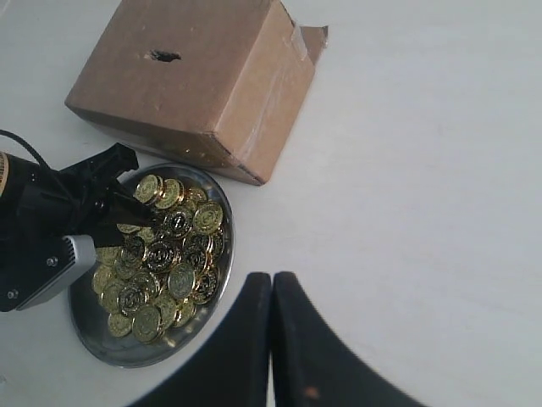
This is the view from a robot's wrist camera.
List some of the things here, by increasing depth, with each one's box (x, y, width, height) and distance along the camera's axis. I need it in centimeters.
- brown cardboard box: [65, 0, 262, 185]; 33.9 cm
- gold coin: [191, 266, 27, 39]; 38.7 cm
- gold coin: [173, 298, 23, 30]; 39.0 cm
- gold coin: [167, 262, 29, 37]; 39.4 cm
- gold coin: [153, 291, 24, 40]; 39.6 cm
- gold coin: [132, 304, 30, 39]; 39.8 cm
- gold coin: [193, 202, 30, 32]; 40.9 cm
- gold coin: [108, 314, 24, 23]; 41.3 cm
- gold coin: [131, 271, 30, 27]; 41.5 cm
- gold coin: [118, 282, 31, 35]; 41.8 cm
- gold coin: [163, 206, 31, 32]; 42.5 cm
- gold coin: [100, 279, 24, 35]; 43.2 cm
- gold coin: [186, 187, 21, 17]; 43.4 cm
- round metal tray: [69, 164, 165, 204]; 43.5 cm
- gold coin: [137, 227, 18, 16]; 43.7 cm
- gold coin: [155, 179, 29, 31]; 44.2 cm
- gold coin: [134, 175, 29, 29]; 45.1 cm
- gold coin: [91, 265, 22, 29]; 45.1 cm
- gold coin: [117, 224, 24, 11]; 45.3 cm
- gold coin: [96, 247, 24, 19]; 45.9 cm

